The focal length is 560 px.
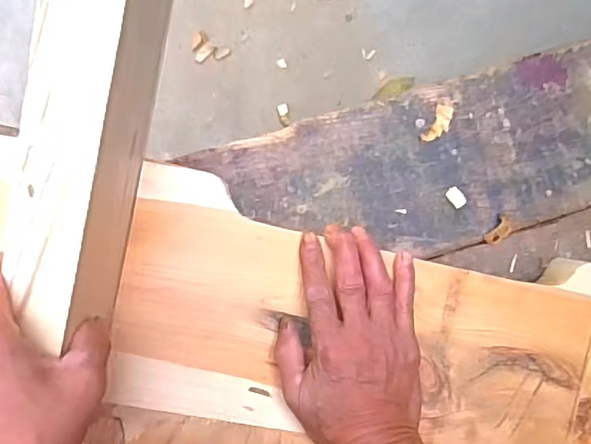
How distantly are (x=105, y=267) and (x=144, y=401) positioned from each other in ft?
0.366

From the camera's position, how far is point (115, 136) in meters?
0.369

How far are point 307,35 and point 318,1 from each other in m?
0.063

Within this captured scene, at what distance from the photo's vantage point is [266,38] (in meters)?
1.063

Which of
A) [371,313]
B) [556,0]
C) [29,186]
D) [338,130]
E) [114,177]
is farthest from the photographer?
[556,0]

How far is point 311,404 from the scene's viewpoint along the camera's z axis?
41.1 centimetres

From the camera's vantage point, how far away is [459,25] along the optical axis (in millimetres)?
1092

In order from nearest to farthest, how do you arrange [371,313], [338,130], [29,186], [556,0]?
[29,186]
[371,313]
[338,130]
[556,0]

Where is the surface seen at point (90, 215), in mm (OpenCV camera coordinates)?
(-121, -2, 351)

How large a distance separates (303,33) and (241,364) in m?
0.765

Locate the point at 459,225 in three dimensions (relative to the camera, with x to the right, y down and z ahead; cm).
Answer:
(15.3, 0.4, 51.3)

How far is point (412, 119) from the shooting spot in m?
0.513

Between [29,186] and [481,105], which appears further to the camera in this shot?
[481,105]

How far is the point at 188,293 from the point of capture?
17.40 inches

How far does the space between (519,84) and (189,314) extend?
358 mm

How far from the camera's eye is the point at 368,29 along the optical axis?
107.6 cm

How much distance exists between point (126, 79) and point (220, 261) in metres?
0.147

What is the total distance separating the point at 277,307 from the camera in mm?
447

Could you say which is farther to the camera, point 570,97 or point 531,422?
point 570,97

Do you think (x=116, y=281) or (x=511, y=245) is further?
(x=511, y=245)

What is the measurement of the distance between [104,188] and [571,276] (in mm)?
371

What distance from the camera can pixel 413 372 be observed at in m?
0.424

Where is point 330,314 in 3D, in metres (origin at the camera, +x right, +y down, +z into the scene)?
(0.027, 0.070, 0.419)
